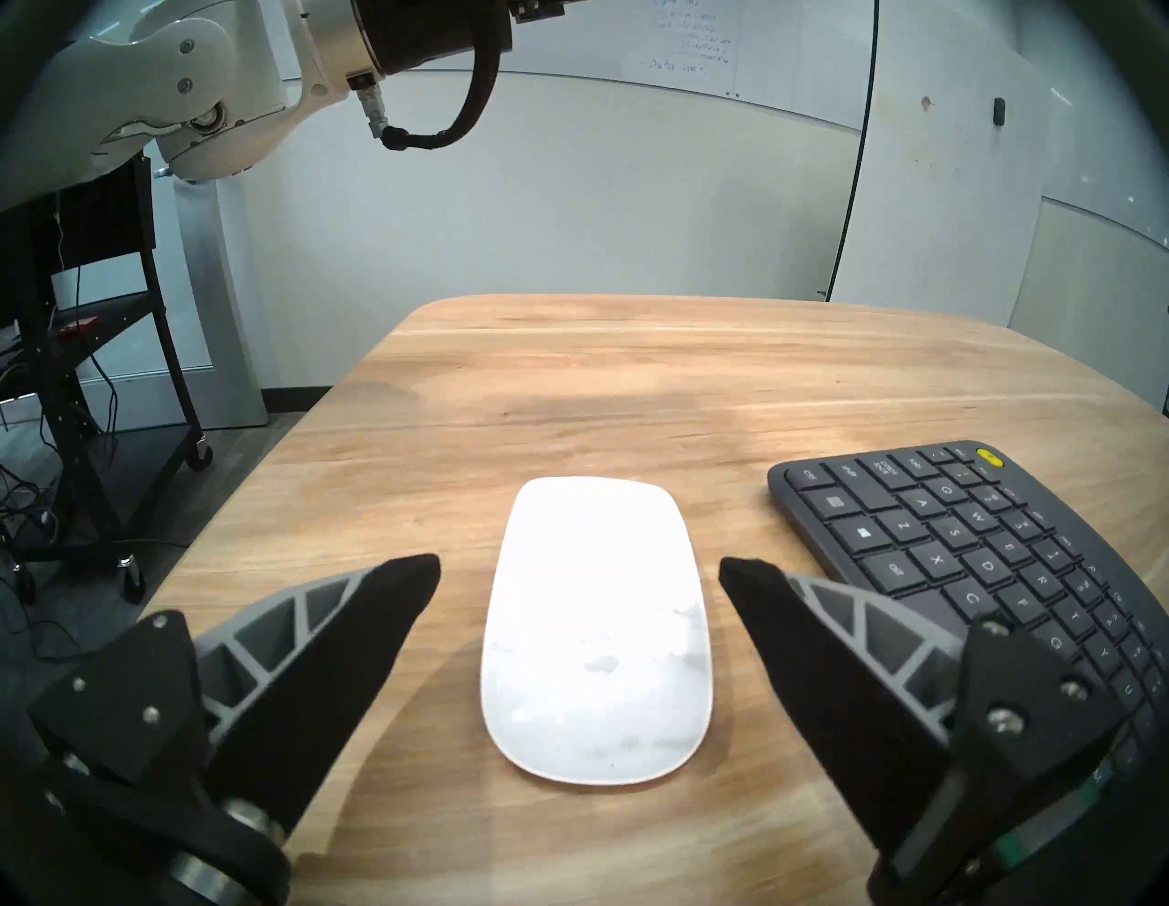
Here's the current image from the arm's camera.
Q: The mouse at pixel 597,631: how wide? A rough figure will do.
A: Approx. 0.06 m
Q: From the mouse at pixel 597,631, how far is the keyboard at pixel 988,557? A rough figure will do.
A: Approx. 0.14 m
